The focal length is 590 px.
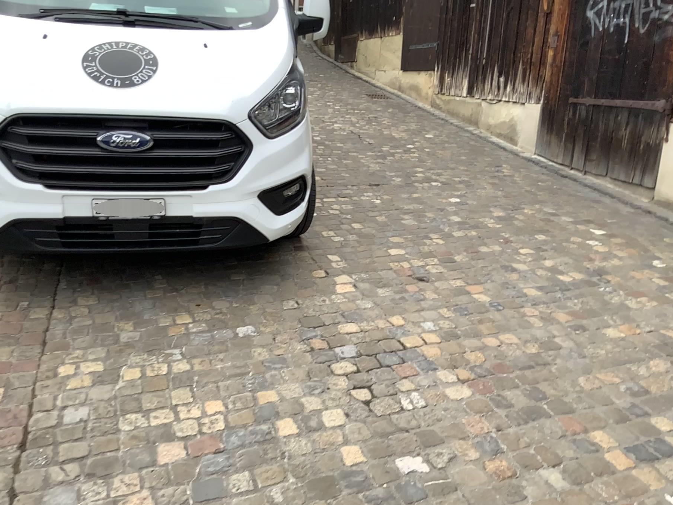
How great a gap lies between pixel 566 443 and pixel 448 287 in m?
1.28

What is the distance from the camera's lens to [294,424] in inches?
83.1

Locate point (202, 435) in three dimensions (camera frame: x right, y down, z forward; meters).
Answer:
(-0.46, 0.63, 2.04)

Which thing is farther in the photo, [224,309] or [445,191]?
[445,191]

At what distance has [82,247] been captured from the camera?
3.18 meters

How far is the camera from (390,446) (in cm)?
202

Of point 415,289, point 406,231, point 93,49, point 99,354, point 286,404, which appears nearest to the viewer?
point 286,404

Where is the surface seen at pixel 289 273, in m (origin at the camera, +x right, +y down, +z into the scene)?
(-0.26, 0.11, 3.29)

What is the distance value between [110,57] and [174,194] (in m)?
0.67

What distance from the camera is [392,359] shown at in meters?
2.52

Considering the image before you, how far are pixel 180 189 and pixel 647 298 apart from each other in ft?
8.18

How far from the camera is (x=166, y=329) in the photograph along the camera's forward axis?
269cm

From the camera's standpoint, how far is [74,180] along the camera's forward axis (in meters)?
2.64

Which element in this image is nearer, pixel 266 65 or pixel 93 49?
pixel 93 49

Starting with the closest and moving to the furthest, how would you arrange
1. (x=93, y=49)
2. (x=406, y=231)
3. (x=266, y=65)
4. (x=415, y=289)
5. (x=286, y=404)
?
(x=286, y=404) → (x=93, y=49) → (x=266, y=65) → (x=415, y=289) → (x=406, y=231)

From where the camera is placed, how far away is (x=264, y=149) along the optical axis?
2827 millimetres

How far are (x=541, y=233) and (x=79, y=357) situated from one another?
3052 millimetres

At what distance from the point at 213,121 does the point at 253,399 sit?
1.24 meters

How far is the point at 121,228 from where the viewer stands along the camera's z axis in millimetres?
3105

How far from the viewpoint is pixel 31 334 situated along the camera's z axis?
8.49 feet

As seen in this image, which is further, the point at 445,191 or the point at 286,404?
the point at 445,191

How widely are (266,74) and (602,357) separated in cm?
202

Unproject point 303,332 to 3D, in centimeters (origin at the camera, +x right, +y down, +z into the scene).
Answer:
(-15, 36, 271)
